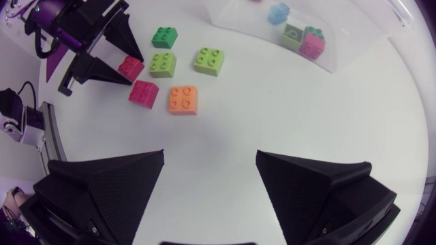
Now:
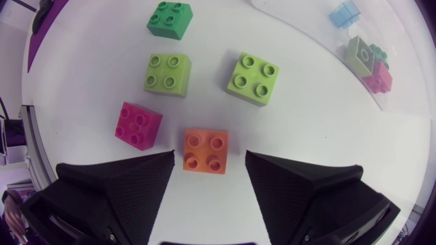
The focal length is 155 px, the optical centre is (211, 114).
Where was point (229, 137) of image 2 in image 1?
[198, 95]
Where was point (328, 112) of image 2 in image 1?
[268, 75]
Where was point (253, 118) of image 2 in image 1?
[212, 83]
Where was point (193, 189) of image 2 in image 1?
[175, 133]
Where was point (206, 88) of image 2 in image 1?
[185, 70]
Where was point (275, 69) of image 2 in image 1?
[220, 51]
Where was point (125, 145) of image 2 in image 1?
[132, 110]
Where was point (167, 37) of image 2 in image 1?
[163, 47]
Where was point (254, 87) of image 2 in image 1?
[208, 61]
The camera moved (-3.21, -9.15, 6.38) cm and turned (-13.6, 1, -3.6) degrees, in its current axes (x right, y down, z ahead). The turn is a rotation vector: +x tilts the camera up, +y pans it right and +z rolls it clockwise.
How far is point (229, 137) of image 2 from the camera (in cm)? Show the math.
Match in image 1: (198, 95)
Lens distortion: small
Corrected for the turn = (198, 95) rotated by (13.6, -1, 3.6) degrees = (197, 55)
Shift in y = 55 − 137 = -82 px
Pixels from centre = 55 − 114 = -59 px
Depth = (focal length × move down − pixels from centre × move ahead) / shift = (155 × (-9.15) − (-59) × 6.38) / (-82) = (-1418.25 − (-376.42)) / (-82) = -1041.83 / (-82) = 12.7 cm
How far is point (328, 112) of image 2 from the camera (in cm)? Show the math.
Match in image 1: (268, 75)
Lens distortion: too large to triangulate
Estimated depth ≈ 11.8 cm
